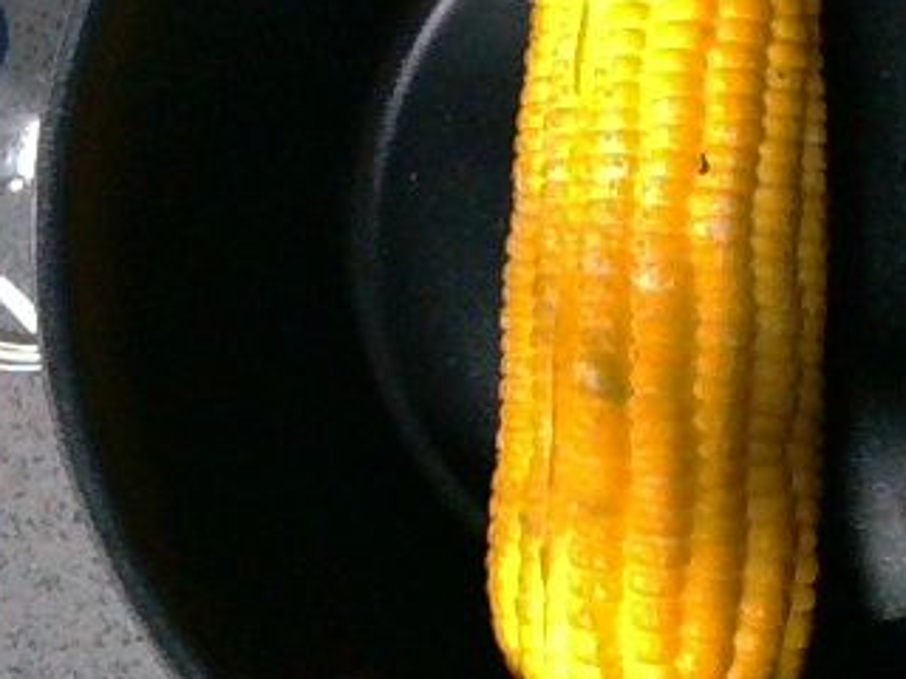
> If something struck the corn on its right as seen in the photo, would the corn move toward the edge or the middle of the frame?
The middle.
> To get the corn out of the picture by the shortest sideways route, do I slide it left or right?
Right.
